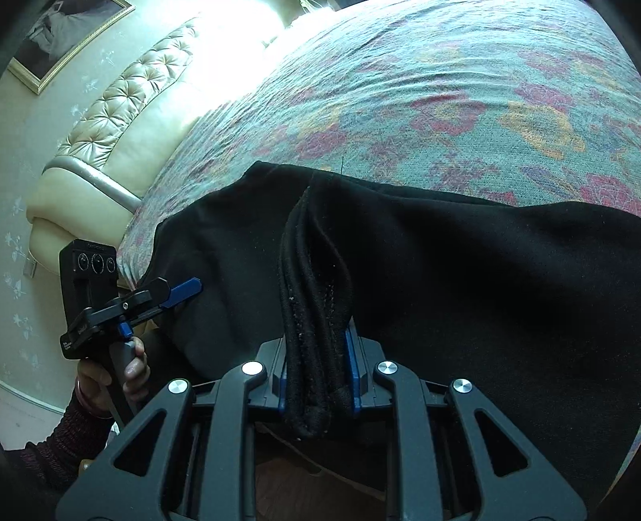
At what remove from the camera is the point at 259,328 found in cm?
18.5

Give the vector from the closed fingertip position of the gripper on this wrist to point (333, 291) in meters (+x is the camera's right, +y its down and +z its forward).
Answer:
(0.003, -0.022, -0.016)

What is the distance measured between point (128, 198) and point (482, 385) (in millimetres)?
1160

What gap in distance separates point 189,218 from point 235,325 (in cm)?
20.5

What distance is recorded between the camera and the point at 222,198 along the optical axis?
11.21 inches

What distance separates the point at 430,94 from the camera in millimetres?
199

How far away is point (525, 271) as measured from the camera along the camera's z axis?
9.5 centimetres

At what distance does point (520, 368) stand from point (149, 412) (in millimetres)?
156

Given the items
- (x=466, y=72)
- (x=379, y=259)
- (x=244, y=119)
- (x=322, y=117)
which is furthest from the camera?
(x=244, y=119)

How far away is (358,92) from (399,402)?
33.6 cm

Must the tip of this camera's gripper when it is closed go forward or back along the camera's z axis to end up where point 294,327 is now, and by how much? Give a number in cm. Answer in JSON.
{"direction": "back", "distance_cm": 3.1}

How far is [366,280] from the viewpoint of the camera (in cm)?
14.0

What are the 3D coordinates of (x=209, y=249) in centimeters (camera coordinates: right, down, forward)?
(-13.2, -1.2, 26.6)

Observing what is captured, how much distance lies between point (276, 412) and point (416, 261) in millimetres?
107

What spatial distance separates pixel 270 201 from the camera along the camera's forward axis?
0.240 m

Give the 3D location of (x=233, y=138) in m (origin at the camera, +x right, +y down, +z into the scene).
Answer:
(-0.192, -0.261, 0.460)

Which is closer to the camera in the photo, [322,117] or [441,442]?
[441,442]

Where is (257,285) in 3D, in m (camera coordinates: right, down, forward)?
(-0.057, 0.022, 0.206)

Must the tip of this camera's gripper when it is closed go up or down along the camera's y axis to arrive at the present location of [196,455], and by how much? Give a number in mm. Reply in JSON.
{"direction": "down", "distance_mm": 21}

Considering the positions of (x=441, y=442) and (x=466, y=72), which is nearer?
(x=441, y=442)

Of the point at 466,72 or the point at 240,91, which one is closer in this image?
the point at 466,72

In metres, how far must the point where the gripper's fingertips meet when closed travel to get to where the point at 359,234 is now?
0.057

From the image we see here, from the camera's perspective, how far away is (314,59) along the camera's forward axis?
46.3 cm

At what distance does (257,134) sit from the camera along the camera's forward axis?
0.386m

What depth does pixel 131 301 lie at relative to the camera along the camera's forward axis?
0.204 metres

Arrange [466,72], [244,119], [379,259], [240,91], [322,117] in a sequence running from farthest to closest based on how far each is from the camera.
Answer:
1. [240,91]
2. [244,119]
3. [322,117]
4. [466,72]
5. [379,259]

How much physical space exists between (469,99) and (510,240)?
0.164 meters
